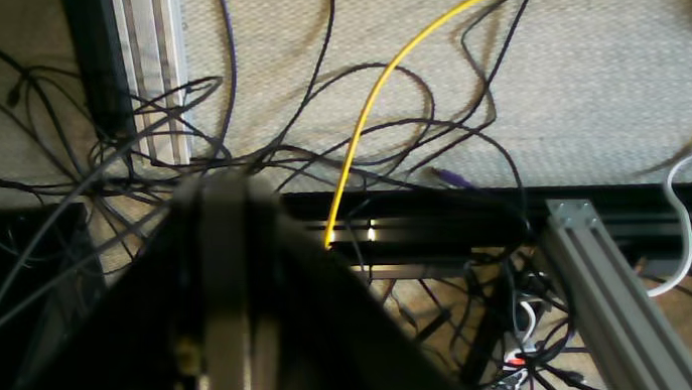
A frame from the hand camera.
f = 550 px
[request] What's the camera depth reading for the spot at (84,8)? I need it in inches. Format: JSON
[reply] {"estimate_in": 21.3}
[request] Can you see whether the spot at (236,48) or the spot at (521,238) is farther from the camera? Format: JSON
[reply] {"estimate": "spot at (521,238)"}
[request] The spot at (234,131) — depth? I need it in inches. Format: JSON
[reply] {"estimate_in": 26.7}
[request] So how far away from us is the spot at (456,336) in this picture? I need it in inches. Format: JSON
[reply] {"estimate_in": 32.9}
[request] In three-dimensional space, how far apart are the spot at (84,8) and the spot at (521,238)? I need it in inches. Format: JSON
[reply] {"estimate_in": 23.0}
